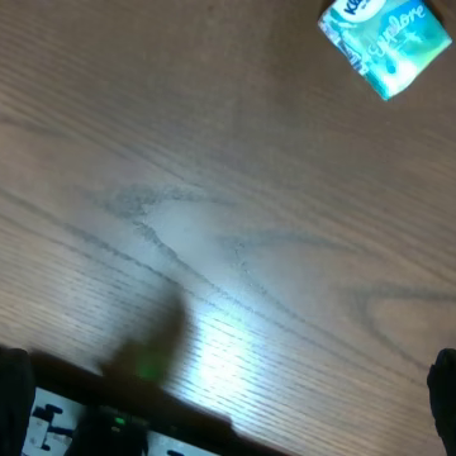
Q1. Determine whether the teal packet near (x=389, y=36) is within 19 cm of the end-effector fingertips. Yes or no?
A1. No

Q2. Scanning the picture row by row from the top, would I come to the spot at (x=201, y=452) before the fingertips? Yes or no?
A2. No

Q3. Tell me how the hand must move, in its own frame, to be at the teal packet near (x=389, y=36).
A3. 10.8 cm to the right / 6.8 cm up / 22.7 cm forward

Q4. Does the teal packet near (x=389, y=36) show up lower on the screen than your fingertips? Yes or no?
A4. No

